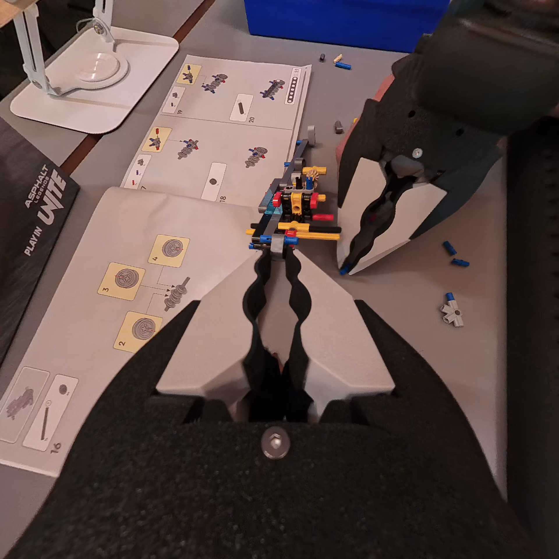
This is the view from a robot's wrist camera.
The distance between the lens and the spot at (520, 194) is 254 mm.
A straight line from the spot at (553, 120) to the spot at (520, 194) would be 123 mm long.
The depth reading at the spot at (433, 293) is 230 mm.
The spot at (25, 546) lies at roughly 40 mm from the camera.
